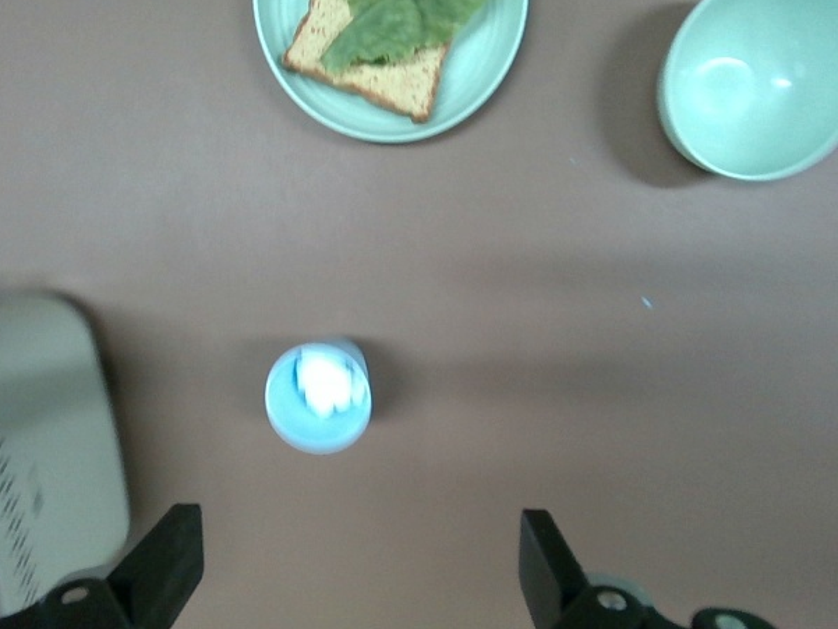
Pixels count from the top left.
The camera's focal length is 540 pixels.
Is the green bowl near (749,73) located on the left relative to the gripper in this image? Reply YES or NO. Answer: NO
Measured only along the gripper's pointing direction, how far away from the fingertips is the green bowl in centimeters? Digits only. Answer: 25.8
In the wrist-mounted camera's picture, how far above or below the tool's aim does the green bowl appear in centimeters? Digits only. Count up as positive. Answer: 23.5
